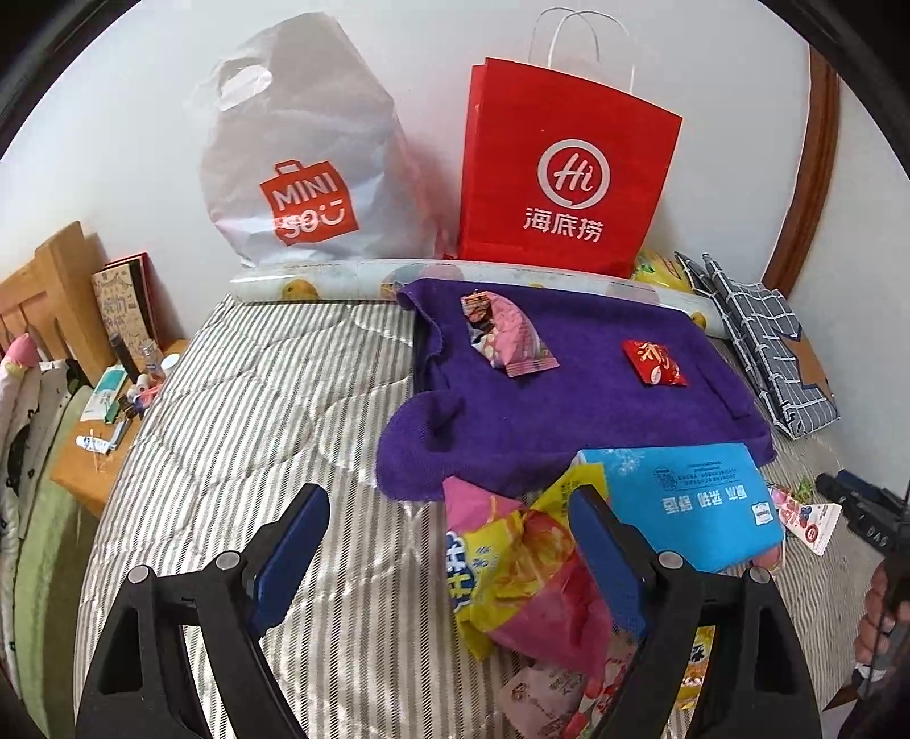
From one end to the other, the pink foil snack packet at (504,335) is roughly 7.7 cm.
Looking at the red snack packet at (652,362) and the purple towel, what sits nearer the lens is the purple towel.
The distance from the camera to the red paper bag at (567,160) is 29.7 cm.
